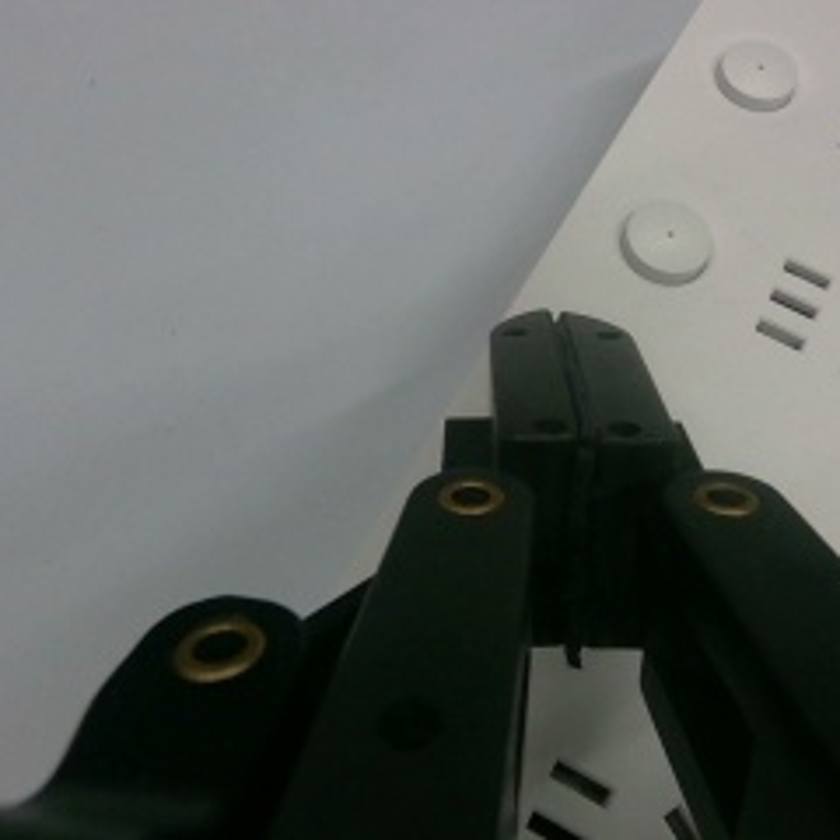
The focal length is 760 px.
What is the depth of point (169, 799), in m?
0.049
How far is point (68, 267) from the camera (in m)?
0.150
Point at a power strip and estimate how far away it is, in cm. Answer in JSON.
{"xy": [778, 239], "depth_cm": 12.8}
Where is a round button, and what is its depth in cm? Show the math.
Position in the image: (754, 71)
Edges: (719, 77), (796, 77)
Apparent size = 796 - 719 = 77 px
True size ≈ 1.5 cm
Depth = focal length * true size / apparent size = 760 * 1.5 / 77 = 14.8 cm
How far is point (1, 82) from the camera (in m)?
0.168
